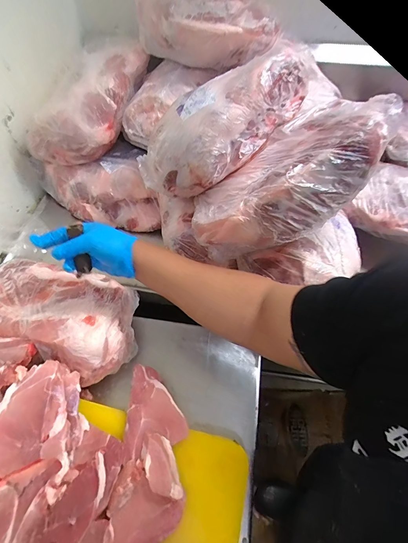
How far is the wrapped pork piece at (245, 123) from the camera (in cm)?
50.4
